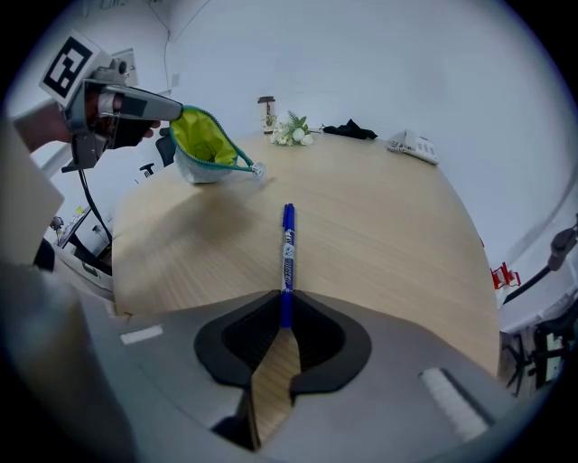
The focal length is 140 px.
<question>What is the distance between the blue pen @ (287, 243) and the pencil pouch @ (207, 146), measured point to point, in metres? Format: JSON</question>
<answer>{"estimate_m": 0.180}</answer>
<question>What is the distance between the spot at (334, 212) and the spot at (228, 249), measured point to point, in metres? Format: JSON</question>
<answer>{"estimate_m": 0.145}</answer>
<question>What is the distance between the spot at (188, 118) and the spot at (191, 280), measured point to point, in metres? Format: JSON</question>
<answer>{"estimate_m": 0.201}</answer>
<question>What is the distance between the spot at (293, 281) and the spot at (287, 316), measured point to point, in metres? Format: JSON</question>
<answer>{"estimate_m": 0.031}</answer>
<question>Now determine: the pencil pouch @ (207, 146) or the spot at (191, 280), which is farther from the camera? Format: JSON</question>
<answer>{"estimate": "pencil pouch @ (207, 146)"}</answer>
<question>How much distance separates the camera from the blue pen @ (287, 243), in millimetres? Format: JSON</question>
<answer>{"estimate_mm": 140}</answer>
